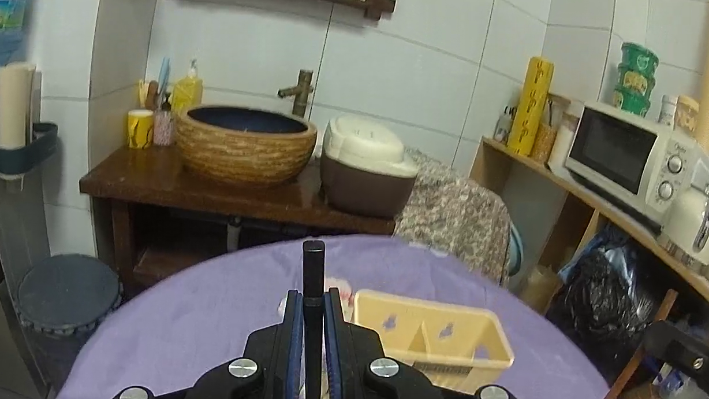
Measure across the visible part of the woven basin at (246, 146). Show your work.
True size ≈ 35.9 cm
Edge pixels: (172, 140), (313, 152)
Apparent size = √((313 − 172)² + (152 − 140)²) = 142 px
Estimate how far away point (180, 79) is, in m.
1.08
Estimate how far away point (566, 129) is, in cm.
95.2
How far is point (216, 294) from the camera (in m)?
0.48
